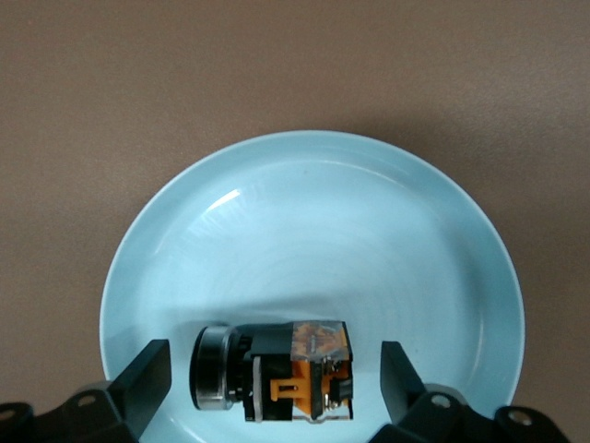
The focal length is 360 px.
From the camera's viewpoint, the farther of the orange switch near (274,371) and the spot at (141,332) is the spot at (141,332).
In this image, the depth of the pale blue plate near (312,231) is roughly 16.2 cm.
Seen from the camera, the spot at (430,65) lies at a depth of 15.7 cm.
